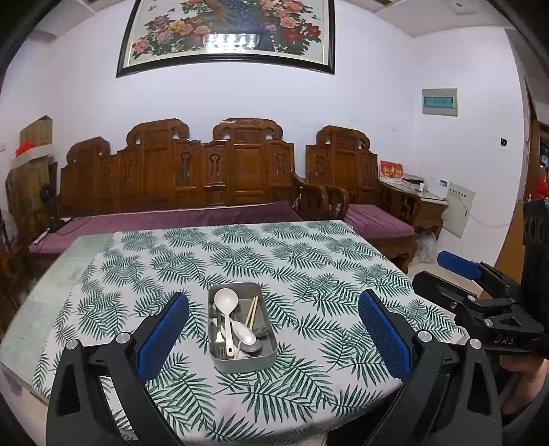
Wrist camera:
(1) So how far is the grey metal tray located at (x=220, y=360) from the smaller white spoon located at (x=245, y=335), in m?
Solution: The direct distance between the grey metal tray located at (x=220, y=360) and the smaller white spoon located at (x=245, y=335) works out to 0.093 meters.
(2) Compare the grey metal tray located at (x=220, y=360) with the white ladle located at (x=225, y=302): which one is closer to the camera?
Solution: Comparing how far the grey metal tray located at (x=220, y=360) and the white ladle located at (x=225, y=302) are from the camera, the nearer is the grey metal tray.
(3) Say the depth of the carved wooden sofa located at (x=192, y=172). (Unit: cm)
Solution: Along the camera's viewing axis, the carved wooden sofa located at (x=192, y=172) is 140.8 centimeters out.
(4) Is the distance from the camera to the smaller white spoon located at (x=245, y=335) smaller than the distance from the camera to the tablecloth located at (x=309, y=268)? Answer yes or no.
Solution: Yes
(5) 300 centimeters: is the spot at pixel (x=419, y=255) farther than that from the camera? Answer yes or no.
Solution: No
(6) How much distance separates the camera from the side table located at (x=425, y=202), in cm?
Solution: Measured from the camera, the side table located at (x=425, y=202) is 139.4 centimeters away.
